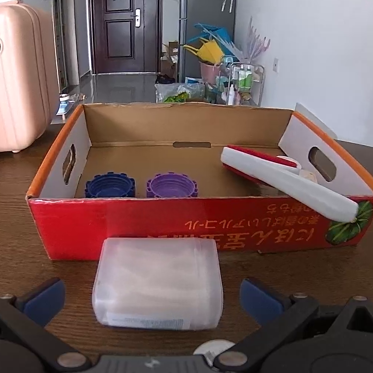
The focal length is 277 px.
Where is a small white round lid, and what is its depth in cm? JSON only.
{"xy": [211, 345], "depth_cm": 16.5}
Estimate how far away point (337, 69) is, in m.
0.832
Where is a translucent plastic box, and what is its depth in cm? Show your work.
Location: (158, 285)
Edge pixels: (94, 284), (221, 284)
Size in the image = 221 - 94 = 127 px
Physical size ≈ 8.3 cm
Distance = focal length · physical size / size in the image = 277 · 8.3 / 127 = 18.1 cm
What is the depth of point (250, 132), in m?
0.393
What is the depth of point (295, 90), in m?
1.229
